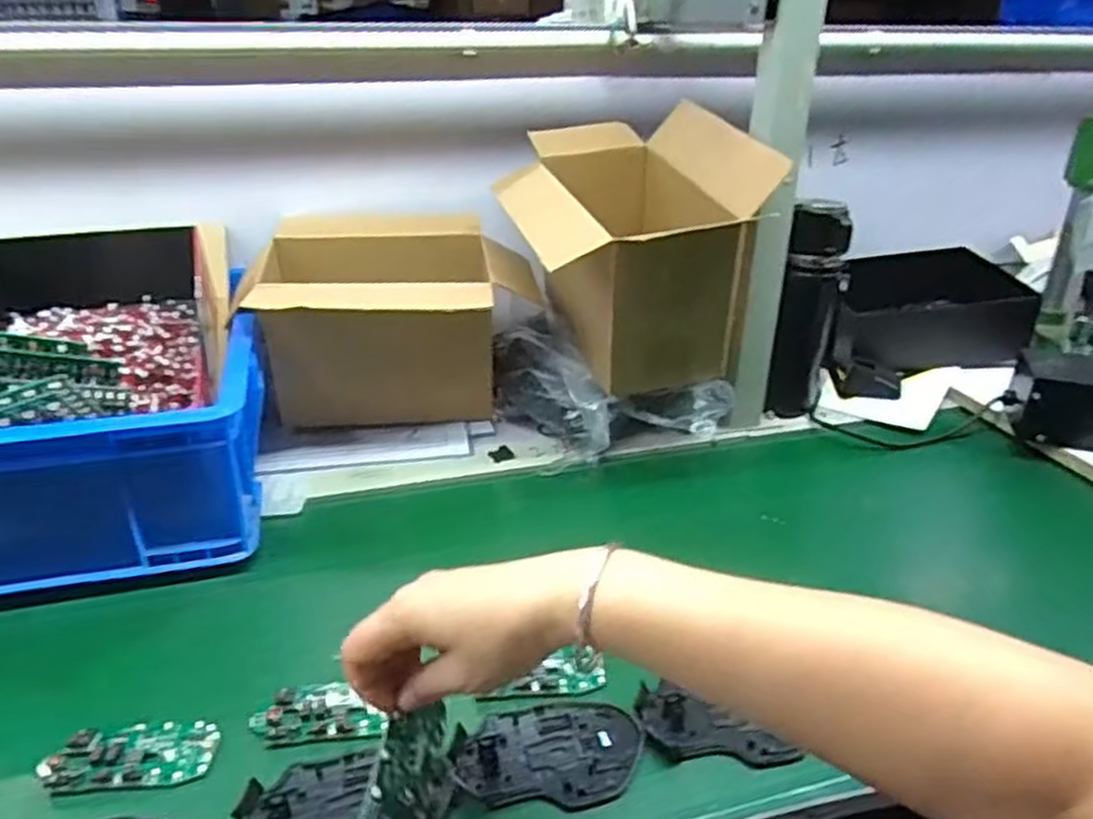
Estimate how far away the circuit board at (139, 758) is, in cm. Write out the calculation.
Edge pixels: (36, 764), (217, 750)
Actual size ≈ 11.1 cm
Apparent size = √((217 - 36)² + (764 - 750)²) = 182 px
Focal length ≈ 760 px
Distance = focal length · actual size / apparent size = 760 · 11.1 / 182 = 46.4 cm
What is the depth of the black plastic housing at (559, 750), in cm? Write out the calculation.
Edge pixels: (454, 756), (640, 756)
Actual size ≈ 11.5 cm
Apparent size = 640 - 454 = 186 px
Distance = focal length · actual size / apparent size = 760 · 11.5 / 186 = 47.0 cm
